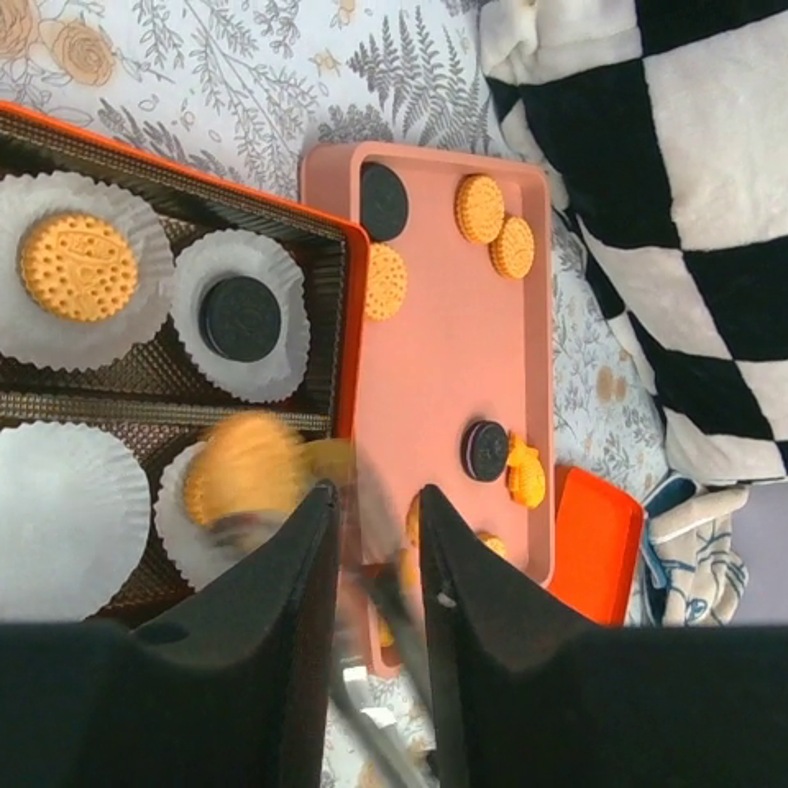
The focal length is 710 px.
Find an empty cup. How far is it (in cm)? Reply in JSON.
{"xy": [40, 522], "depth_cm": 31.0}
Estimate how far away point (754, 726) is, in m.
0.030
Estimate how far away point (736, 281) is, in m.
0.558
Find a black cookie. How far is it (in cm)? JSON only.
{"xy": [238, 317], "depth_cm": 37.2}
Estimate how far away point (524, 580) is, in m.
0.091
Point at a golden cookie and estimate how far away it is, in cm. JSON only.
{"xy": [77, 263], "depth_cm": 30.7}
